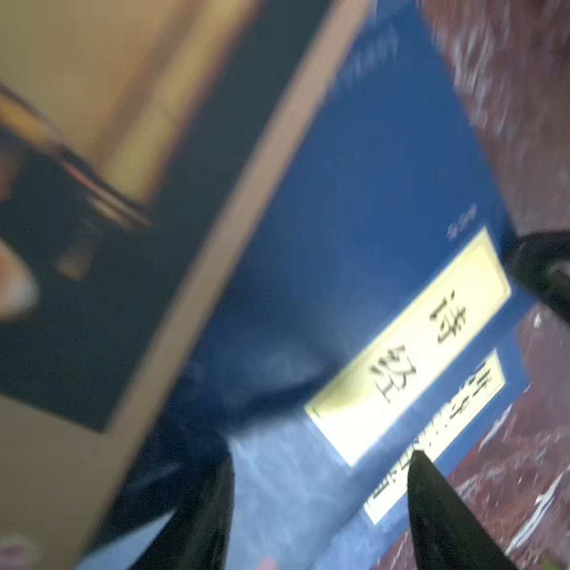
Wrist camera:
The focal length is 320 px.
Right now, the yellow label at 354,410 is 22 millimetres from the gripper tips.
